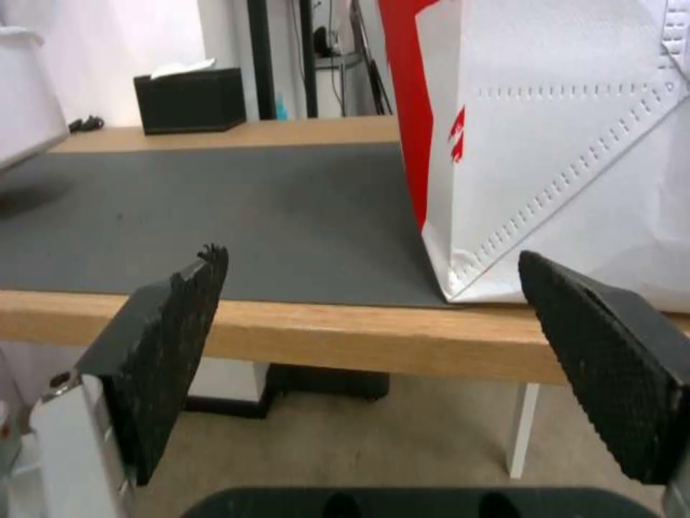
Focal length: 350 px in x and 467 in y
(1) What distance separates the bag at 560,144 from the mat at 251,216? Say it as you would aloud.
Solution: thirty centimetres
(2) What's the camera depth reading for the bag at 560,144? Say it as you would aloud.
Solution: twenty centimetres
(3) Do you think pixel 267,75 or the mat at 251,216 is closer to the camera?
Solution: the mat at 251,216
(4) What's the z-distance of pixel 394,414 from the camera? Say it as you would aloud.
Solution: one hundred eighteen centimetres
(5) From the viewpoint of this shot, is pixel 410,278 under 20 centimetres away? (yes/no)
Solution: no
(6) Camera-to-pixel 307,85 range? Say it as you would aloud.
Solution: one hundred forty-eight centimetres
